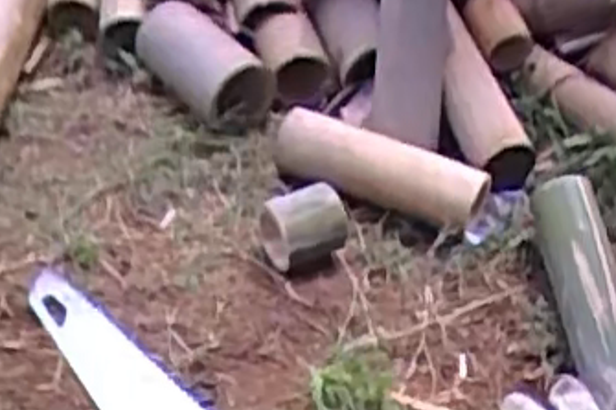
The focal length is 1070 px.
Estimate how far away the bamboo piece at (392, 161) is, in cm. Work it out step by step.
Edges: (271, 134), (479, 205)
Real size ~ 20.1 cm
Size in pixels = sqrt((479 - 271)**2 + (205 - 134)**2) = 220 px
Depth = focal length * real size / size in pixels = 1070 * 20.1 / 220 = 97.8 cm
